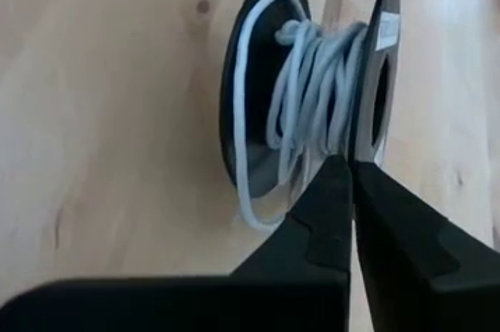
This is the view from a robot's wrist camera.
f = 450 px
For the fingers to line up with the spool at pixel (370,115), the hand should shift 5 mm right.
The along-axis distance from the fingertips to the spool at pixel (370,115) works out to 10 mm.
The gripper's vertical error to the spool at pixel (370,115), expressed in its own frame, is 12 mm up.
